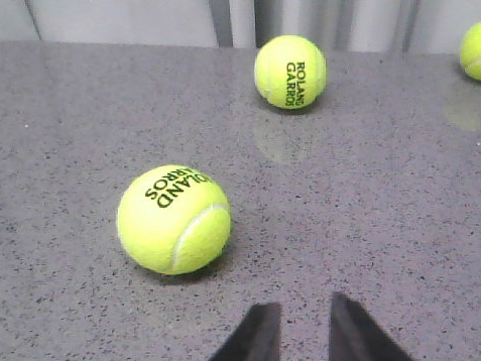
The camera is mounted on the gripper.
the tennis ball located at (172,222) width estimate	3 inches
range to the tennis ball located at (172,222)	11 inches
